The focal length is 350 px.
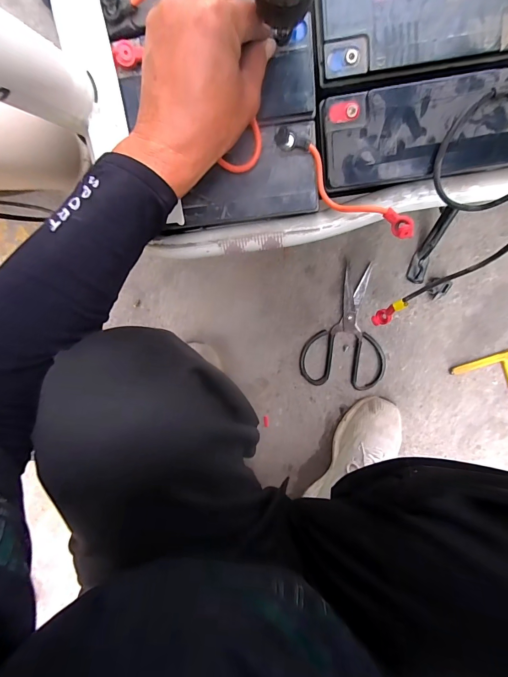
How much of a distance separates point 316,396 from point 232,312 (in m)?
0.209

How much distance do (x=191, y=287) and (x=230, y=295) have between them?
0.228 feet

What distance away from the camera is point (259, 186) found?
1.047 feet

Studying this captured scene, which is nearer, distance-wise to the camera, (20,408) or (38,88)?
(20,408)

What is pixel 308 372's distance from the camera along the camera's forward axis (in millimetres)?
620

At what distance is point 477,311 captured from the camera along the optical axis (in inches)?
23.03

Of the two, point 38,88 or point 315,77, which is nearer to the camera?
point 38,88

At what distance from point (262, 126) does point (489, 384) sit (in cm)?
55.9

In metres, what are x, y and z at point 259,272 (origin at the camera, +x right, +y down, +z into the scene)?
(0.009, -0.111, 0.592)

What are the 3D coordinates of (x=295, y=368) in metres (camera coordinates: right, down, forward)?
(0.073, 0.053, 0.622)

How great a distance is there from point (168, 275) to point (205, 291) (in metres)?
0.070

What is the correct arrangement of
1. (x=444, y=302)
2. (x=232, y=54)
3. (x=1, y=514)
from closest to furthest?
1. (x=1, y=514)
2. (x=232, y=54)
3. (x=444, y=302)

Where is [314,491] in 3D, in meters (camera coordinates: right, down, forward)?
(0.107, 0.270, 0.621)

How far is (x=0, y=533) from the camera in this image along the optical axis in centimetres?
18.6

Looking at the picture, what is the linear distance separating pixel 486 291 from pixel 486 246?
0.074 m

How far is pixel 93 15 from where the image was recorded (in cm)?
28.3

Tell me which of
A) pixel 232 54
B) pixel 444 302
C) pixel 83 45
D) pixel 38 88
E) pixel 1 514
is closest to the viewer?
pixel 1 514

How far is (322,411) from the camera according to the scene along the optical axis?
2.052 feet

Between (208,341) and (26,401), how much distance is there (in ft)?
1.361

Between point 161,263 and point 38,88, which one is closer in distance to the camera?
point 38,88

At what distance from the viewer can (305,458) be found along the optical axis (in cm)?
63.5

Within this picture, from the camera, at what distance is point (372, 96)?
29.3 centimetres

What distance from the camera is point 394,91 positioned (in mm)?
290
